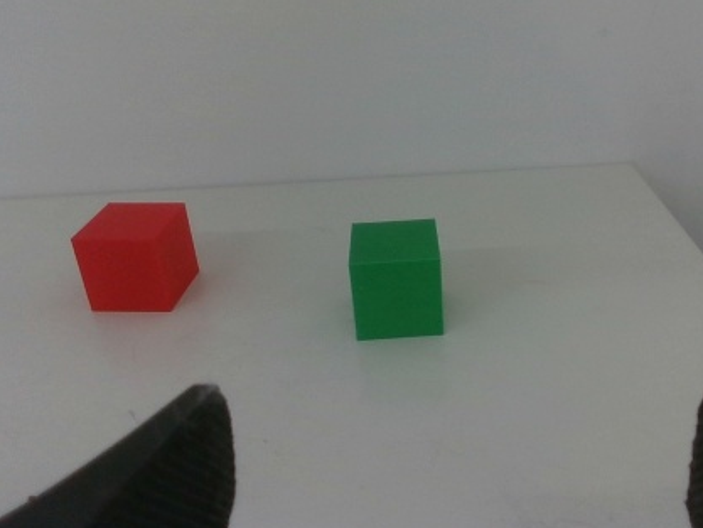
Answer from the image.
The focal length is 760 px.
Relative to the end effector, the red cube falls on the left.
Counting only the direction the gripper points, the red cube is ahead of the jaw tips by 32.8 cm.
